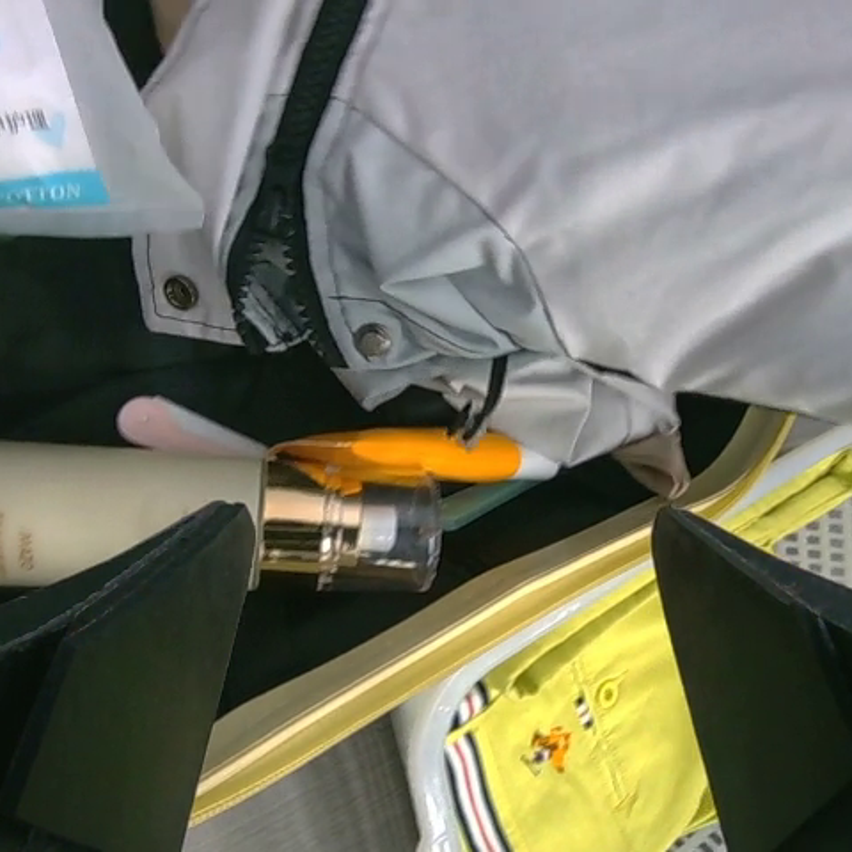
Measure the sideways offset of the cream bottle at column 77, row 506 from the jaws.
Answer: 10.8 centimetres to the left.
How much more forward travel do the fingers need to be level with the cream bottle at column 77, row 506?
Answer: 2.9 centimetres.
